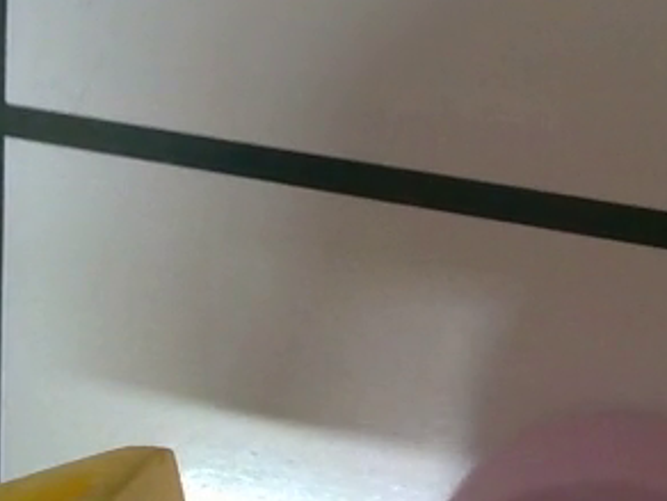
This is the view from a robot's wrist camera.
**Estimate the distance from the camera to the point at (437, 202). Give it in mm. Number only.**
96

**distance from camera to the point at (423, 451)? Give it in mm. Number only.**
105

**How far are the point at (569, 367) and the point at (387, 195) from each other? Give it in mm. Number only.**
27

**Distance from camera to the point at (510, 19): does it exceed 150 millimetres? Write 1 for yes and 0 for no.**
0

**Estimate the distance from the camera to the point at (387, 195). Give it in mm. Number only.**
98

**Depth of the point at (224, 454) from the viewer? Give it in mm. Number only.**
114

